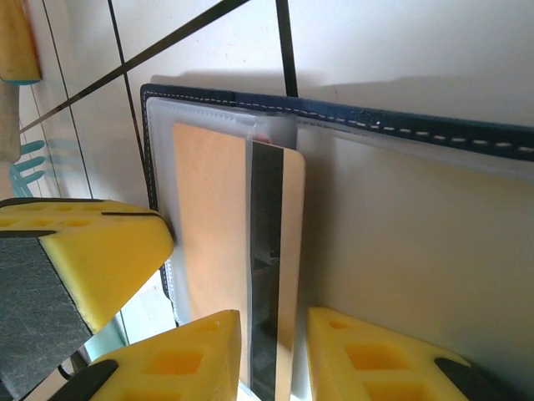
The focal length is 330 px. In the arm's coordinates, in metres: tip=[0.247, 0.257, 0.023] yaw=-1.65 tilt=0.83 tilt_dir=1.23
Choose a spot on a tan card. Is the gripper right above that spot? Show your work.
Tan card: at (209, 225)
Spot straight below the gripper: (274, 325)
Offset right in the image ≈ -0.025 m
Offset up in the image ≈ 0.025 m
Image right, in the arm's axes = (cos(yaw), sin(yaw)) = (cos(-1.65), sin(-1.65)) = (-0.079, -0.997)
Image up, in the arm's axes = (-sin(yaw), cos(yaw)) = (0.997, -0.079)
Move = offset right · image right + offset up · image up = -0.025 · (-0.079, -0.997) + 0.025 · (0.997, -0.079) = (0.027, 0.023) m
New position = tip + move = (0.247, 0.257) + (0.027, 0.023) = (0.274, 0.280) m
Length of the move = √(0.027² + 0.023²) = 0.035 m
Lined up (within 0.02 m)? 0.035 ≥ 0.02, so no
